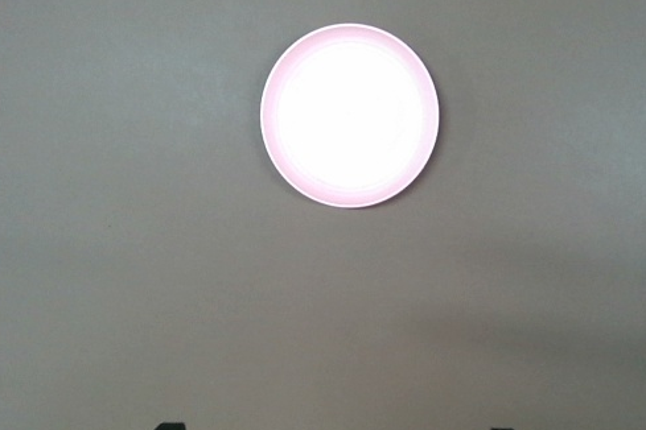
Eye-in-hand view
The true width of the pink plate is 19.7 centimetres.
